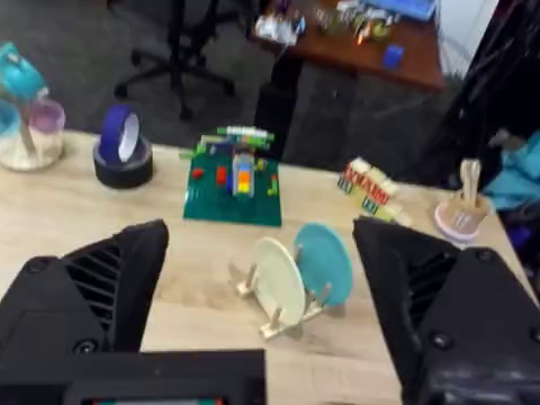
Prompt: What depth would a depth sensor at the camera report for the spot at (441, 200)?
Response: 0.79 m

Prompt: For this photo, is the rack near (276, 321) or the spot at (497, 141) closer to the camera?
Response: the rack near (276, 321)

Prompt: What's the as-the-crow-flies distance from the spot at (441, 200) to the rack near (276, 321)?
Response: 0.45 m

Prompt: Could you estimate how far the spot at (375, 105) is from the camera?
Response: 2.67 m

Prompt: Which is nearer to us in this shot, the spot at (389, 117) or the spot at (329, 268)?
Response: the spot at (329, 268)

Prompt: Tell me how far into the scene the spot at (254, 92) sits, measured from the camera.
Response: 2.52 m

